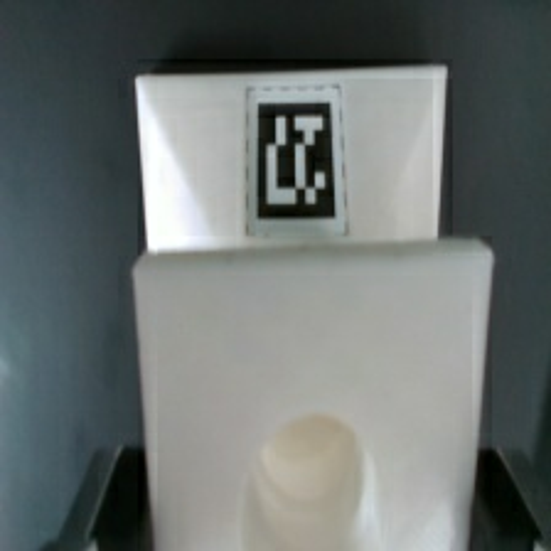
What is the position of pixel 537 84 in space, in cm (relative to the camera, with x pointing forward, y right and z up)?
(12.0, 7.9, 3.2)

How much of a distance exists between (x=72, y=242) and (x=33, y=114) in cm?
2.4

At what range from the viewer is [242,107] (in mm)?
88

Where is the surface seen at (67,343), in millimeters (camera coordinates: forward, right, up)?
(129, -70, -13)

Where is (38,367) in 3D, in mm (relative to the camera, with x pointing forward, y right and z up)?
(130, -80, -18)

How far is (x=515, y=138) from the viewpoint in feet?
0.40

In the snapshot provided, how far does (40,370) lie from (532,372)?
0.550 ft

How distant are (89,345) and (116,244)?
0.02 meters

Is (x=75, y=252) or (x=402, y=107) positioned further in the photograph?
(x=75, y=252)

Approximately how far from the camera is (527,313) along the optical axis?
0.13m

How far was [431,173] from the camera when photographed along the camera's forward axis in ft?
0.30

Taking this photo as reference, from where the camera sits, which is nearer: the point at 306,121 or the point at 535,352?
the point at 306,121

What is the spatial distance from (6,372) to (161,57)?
0.262ft

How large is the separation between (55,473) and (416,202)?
12.9 centimetres

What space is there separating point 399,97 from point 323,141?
1.9 cm

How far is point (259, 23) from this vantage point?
11.4cm

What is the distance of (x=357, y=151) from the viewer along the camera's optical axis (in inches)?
3.48

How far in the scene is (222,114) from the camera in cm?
8.8

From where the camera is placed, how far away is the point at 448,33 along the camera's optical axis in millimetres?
117

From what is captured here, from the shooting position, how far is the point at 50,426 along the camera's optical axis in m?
0.13

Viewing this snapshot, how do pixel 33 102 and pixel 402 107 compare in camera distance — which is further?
pixel 33 102
